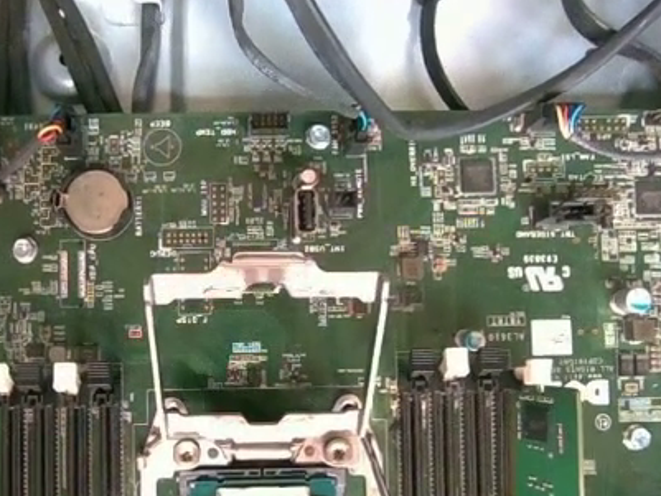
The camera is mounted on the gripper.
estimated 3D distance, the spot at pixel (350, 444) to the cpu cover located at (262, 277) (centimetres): 5.8
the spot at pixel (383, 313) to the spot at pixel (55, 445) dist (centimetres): 10.9
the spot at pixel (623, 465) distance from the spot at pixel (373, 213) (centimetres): 11.4
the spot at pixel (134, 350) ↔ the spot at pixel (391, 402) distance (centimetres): 8.3
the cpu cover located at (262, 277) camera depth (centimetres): 20.2
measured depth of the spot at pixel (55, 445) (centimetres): 18.9
